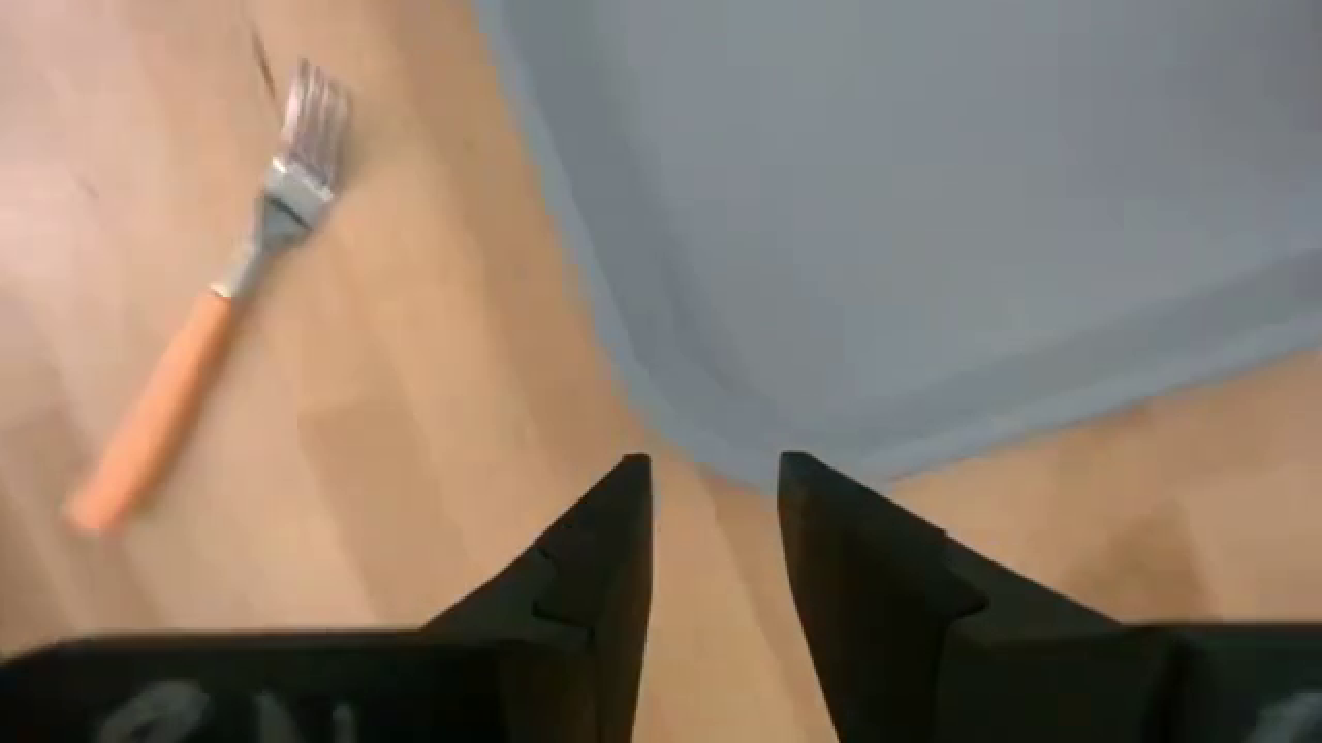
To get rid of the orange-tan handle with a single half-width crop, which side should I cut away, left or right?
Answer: Left
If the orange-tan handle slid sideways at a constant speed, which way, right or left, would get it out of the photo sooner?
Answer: Left
